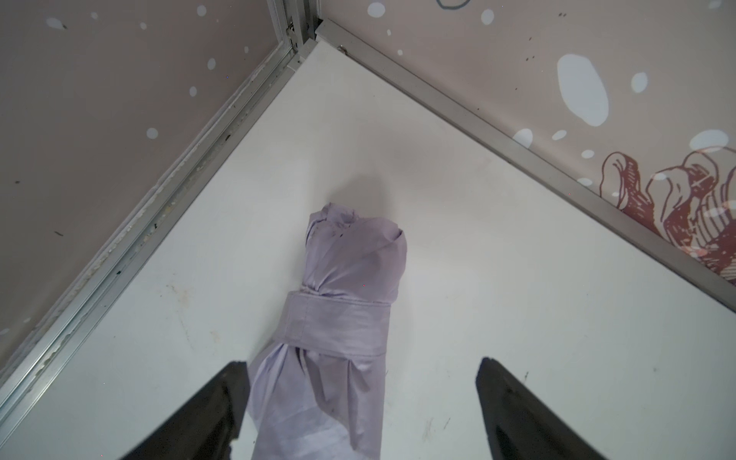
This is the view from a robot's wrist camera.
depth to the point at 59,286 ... 22.5cm
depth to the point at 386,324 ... 15.1cm
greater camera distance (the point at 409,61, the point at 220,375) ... the point at 409,61
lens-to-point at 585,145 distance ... 23.8cm
